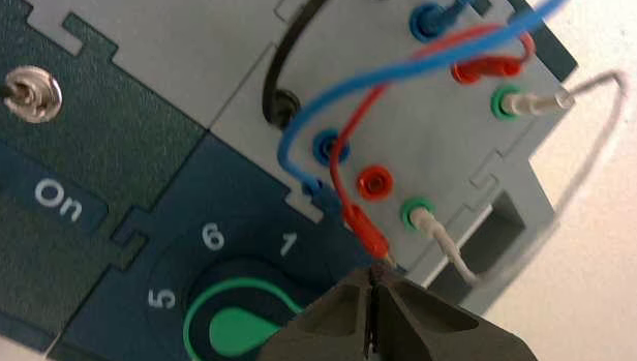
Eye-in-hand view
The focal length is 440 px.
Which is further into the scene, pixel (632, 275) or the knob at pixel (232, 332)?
pixel (632, 275)
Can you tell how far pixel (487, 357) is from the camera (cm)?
7.5
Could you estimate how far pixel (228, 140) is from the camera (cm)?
16.0
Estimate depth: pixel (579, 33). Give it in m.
0.259
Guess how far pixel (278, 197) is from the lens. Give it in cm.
16.8
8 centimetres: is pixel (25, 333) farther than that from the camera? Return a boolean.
True
